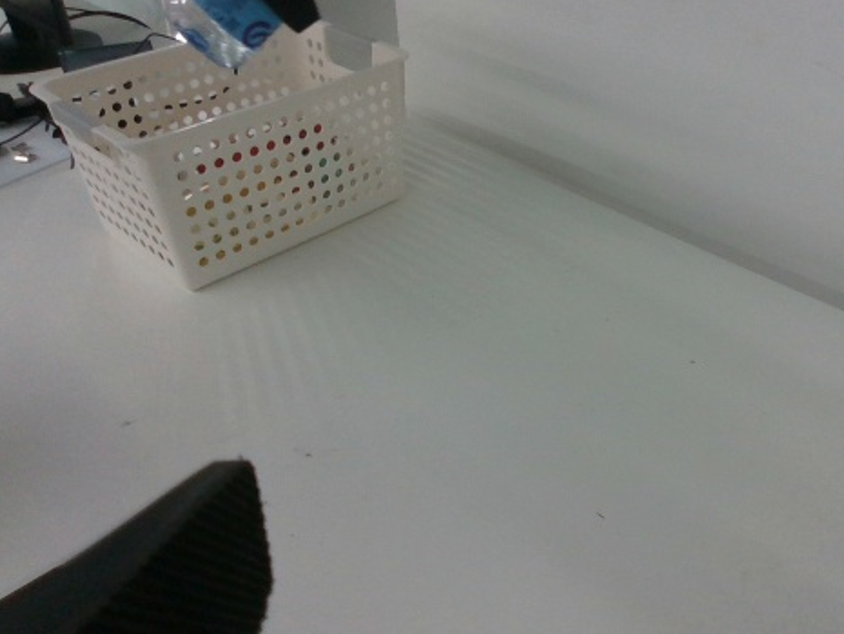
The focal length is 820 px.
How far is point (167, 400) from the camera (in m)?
0.594
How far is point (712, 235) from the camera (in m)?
0.804
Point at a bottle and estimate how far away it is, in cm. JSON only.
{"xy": [225, 17], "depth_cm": 54.7}
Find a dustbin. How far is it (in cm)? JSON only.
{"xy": [244, 171], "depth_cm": 69.0}
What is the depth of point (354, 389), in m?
0.595
